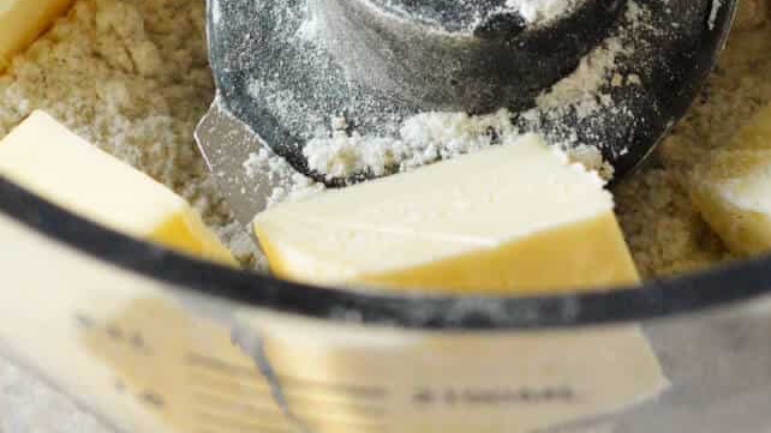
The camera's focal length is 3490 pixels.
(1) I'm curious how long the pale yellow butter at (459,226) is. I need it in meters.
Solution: 0.043
